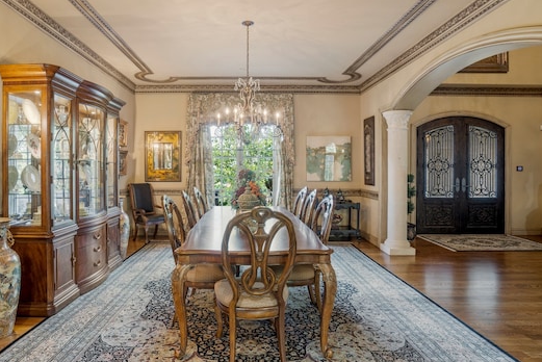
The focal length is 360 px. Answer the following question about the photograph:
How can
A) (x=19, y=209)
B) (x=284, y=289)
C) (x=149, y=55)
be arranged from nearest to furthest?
1. (x=284, y=289)
2. (x=19, y=209)
3. (x=149, y=55)

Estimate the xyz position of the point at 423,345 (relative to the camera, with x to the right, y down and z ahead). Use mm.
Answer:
(1123, 1217, 2782)

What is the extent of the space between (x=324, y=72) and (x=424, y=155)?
305cm

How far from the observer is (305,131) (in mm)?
6986

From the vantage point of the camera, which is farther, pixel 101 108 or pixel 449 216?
pixel 449 216

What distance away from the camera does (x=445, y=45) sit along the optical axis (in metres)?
4.14

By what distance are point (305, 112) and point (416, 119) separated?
2334 millimetres

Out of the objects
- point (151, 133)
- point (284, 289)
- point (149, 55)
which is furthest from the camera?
point (151, 133)

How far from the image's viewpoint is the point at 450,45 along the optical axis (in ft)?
13.2

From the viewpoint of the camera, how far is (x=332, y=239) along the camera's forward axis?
6.72m

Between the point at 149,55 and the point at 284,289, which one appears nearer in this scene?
the point at 284,289

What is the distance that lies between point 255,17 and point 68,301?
11.1 feet

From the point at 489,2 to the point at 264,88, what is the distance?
13.4ft

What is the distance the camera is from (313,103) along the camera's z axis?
6.99 m

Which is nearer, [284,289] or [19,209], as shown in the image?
[284,289]

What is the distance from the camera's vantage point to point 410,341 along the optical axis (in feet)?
9.32

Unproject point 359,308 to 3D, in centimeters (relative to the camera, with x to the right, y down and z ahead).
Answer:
(82, 119, 347)

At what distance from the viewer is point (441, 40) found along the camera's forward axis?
4.20m

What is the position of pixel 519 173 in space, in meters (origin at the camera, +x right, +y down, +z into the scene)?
(5.01, -0.17, 7.63)

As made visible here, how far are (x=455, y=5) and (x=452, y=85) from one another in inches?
159

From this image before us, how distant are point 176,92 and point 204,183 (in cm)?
185

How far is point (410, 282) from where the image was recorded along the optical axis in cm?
431

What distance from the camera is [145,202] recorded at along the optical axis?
6473 millimetres
